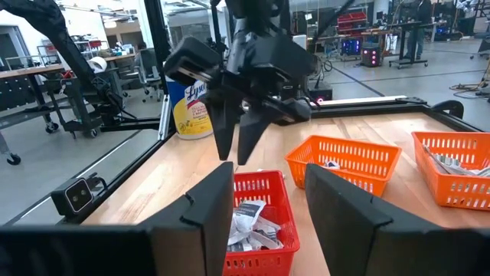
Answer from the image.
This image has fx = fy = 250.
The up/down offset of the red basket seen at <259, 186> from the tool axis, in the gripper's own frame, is 6 inches down.
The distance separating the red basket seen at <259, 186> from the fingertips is 11 inches.
